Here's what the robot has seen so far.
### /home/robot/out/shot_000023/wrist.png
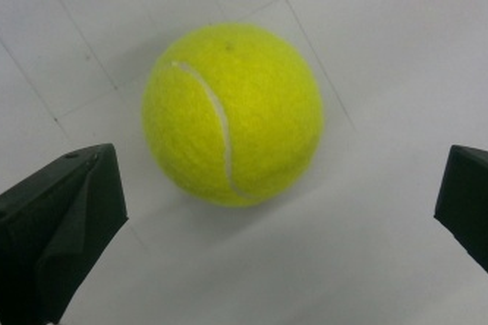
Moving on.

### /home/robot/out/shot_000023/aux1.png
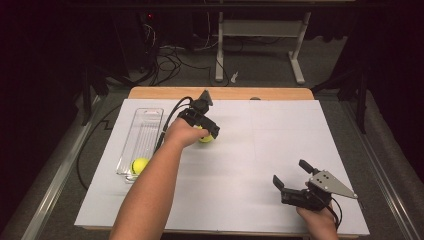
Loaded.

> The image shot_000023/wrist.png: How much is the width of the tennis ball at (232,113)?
5.9 cm.
